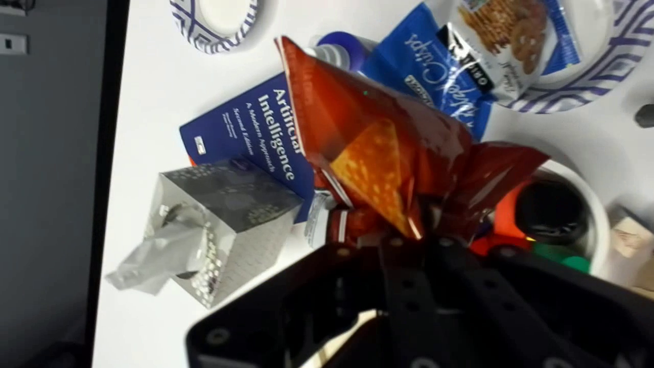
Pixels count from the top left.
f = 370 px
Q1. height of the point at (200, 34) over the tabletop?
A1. Roughly 1.9 centimetres

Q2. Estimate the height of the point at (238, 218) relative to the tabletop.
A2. Roughly 15.6 centimetres

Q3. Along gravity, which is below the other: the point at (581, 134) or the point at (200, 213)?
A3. The point at (581, 134)

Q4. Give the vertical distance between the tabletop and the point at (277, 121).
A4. Roughly 4.5 centimetres

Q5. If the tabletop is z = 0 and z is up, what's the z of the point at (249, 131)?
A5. Roughly 4.5 centimetres

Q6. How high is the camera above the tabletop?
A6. Roughly 43.6 centimetres

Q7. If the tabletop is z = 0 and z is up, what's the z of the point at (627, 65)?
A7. Roughly 2.9 centimetres

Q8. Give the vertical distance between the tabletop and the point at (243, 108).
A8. Roughly 4.4 centimetres

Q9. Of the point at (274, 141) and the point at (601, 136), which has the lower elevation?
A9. The point at (601, 136)

